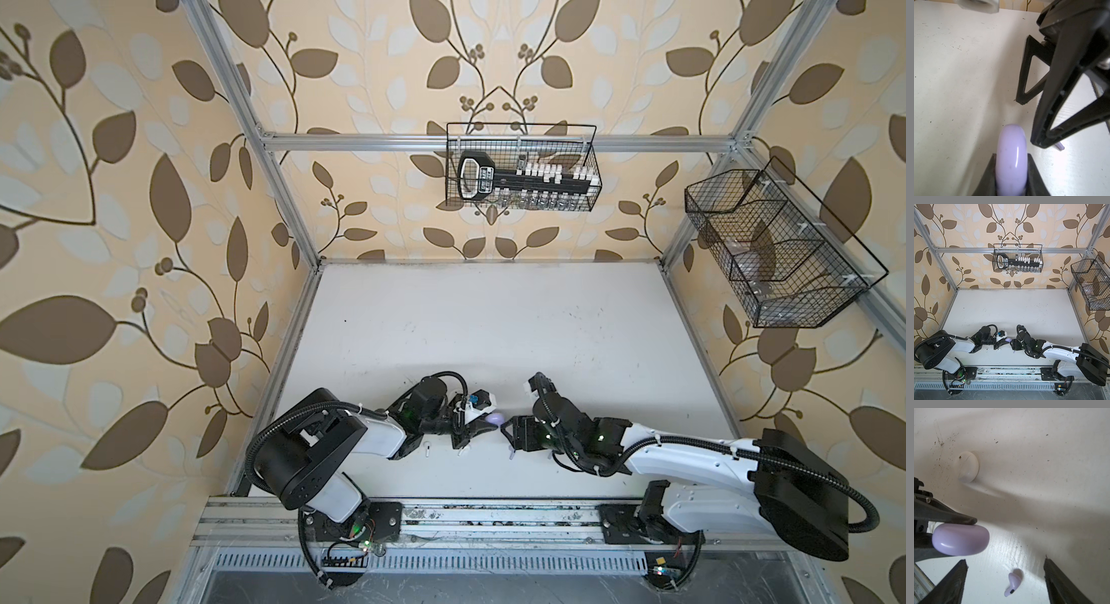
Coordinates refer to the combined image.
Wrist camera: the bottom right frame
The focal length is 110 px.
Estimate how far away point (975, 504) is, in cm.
18.4
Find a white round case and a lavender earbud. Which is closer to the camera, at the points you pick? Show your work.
White round case: pixel (968, 466), depth ≈ 17.3 cm
Lavender earbud: pixel (1013, 582), depth ≈ 12.9 cm
Depths: 12.9 < 17.3
Answer: lavender earbud
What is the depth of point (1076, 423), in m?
0.125
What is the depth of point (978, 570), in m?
0.169
